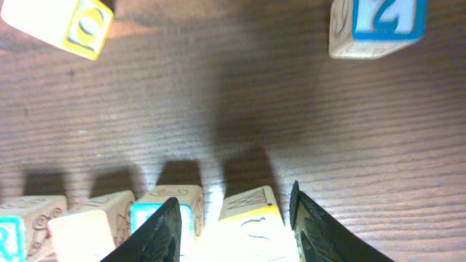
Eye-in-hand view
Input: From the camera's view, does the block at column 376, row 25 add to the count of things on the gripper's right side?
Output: Yes.
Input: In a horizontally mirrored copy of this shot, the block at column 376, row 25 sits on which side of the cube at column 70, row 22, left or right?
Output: Left.
